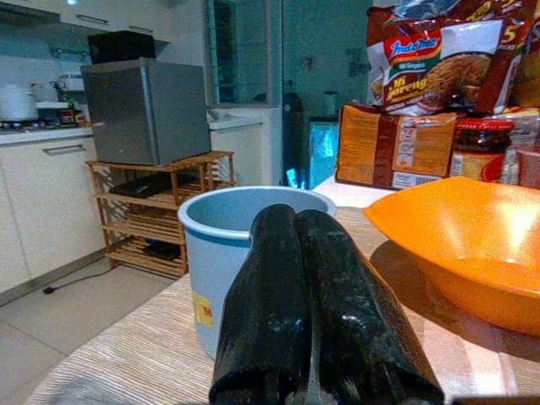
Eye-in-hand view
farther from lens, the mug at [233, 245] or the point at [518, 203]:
the point at [518, 203]
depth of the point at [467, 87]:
43.1 cm
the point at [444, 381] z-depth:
16.7 cm
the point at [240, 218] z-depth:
22.4 cm
